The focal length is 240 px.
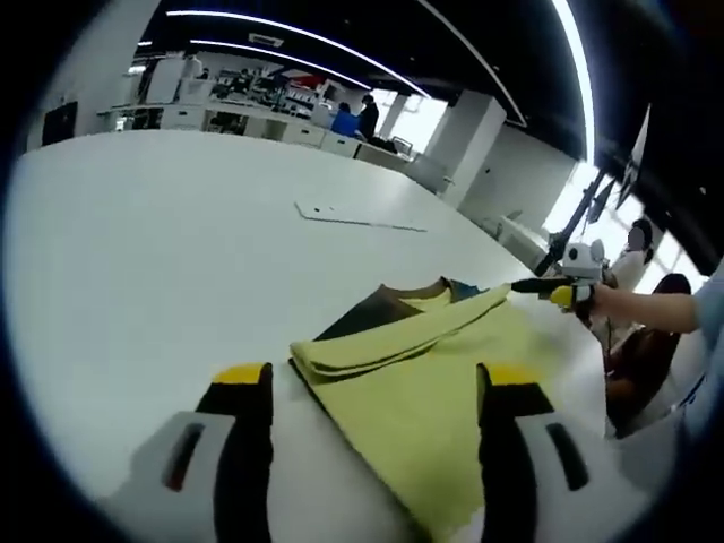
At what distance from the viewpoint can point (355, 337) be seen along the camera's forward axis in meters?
0.180

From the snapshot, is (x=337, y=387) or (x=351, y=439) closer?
(x=351, y=439)

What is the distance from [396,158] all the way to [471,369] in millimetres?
2985

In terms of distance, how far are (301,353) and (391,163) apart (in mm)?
3036

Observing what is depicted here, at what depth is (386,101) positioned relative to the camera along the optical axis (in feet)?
17.736

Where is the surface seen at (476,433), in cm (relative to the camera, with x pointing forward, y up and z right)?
(14.6, -13.8, 8.6)

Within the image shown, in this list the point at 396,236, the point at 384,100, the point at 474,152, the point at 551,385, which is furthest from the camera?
the point at 384,100

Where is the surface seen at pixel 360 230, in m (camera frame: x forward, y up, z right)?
(0.391, 0.058, -0.020)

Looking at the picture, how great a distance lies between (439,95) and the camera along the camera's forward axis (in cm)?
440.6

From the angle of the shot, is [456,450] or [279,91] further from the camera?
[279,91]

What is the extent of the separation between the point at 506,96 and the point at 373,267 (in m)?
4.505

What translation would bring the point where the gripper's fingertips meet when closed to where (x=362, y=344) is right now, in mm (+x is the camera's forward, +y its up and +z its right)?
(53, -10, -5)

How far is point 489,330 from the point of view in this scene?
27.7 centimetres

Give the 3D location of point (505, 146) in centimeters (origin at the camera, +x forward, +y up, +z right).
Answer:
(404.4, 253.2, 281.7)

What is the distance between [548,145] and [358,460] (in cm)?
542.9

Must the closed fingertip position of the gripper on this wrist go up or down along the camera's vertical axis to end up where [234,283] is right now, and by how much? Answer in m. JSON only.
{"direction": "up", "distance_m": 0.034}

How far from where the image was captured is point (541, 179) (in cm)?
360.2

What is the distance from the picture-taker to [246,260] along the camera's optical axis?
0.220 meters

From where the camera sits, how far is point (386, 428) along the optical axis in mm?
133

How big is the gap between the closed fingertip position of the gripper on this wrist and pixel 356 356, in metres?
0.044

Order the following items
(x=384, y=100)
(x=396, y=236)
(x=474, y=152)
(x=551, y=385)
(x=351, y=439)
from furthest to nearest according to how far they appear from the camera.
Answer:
1. (x=384, y=100)
2. (x=474, y=152)
3. (x=396, y=236)
4. (x=551, y=385)
5. (x=351, y=439)

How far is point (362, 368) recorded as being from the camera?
160 millimetres

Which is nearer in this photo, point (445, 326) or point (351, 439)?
point (351, 439)

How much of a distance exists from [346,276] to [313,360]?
13.6 cm

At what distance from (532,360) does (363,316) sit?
0.255m

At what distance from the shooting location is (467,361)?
0.713 feet

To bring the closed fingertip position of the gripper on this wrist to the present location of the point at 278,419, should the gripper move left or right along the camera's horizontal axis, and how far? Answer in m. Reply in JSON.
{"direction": "left", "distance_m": 0.055}
